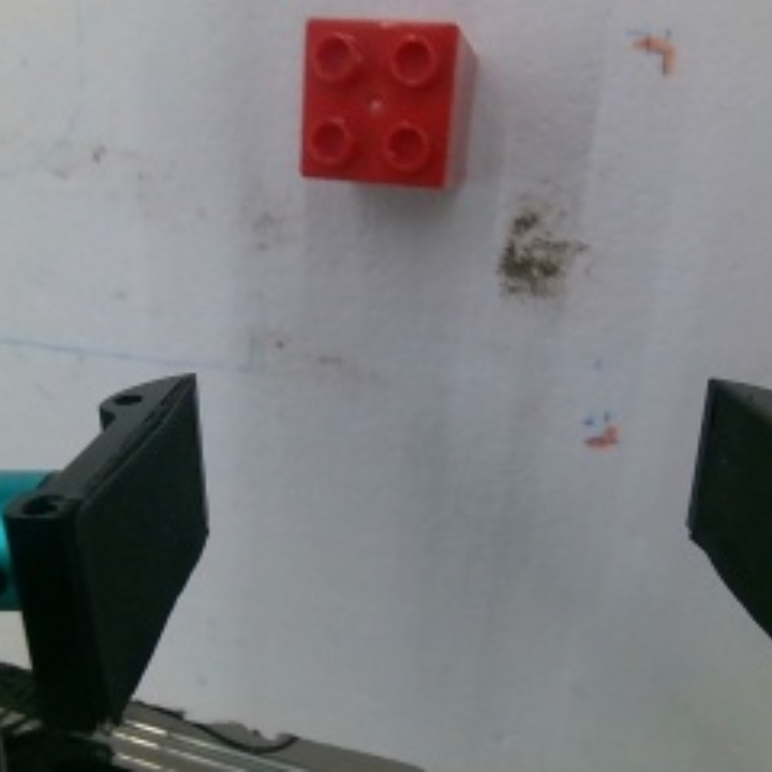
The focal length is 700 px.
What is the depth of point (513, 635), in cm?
21.3
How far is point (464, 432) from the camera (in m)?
0.198
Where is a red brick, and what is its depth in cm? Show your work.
Location: (390, 104)
Edge pixels: (304, 96), (452, 106)
Apparent size = √((452 - 304)² + (106 - 96)²) = 148 px
Real size ≈ 3.0 cm
Distance from the camera = focal length · real size / apparent size = 700 · 3.0 / 148 = 14.2 cm
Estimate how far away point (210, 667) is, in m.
0.242
